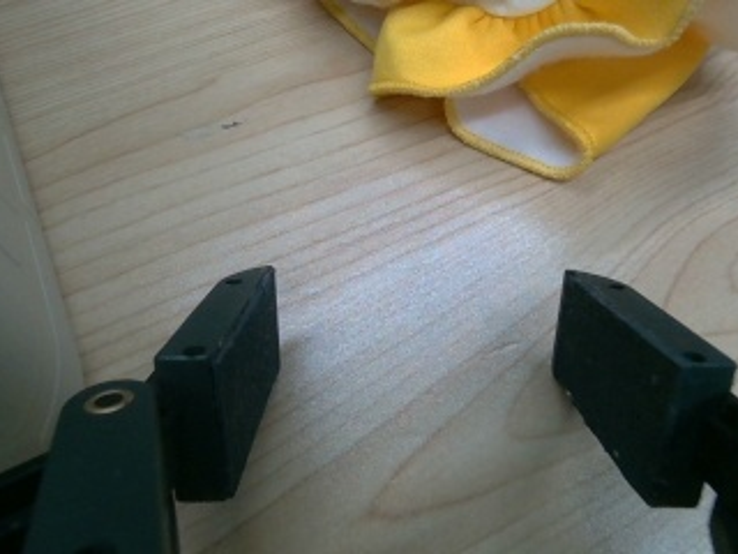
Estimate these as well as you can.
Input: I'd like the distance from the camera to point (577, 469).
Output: around 97 mm
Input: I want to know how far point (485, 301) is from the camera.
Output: around 115 mm
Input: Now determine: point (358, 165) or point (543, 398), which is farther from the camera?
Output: point (358, 165)
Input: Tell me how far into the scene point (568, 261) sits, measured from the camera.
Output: around 120 mm
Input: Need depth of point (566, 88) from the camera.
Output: around 133 mm
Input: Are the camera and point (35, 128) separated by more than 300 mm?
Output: no
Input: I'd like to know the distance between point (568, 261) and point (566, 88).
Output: around 48 mm
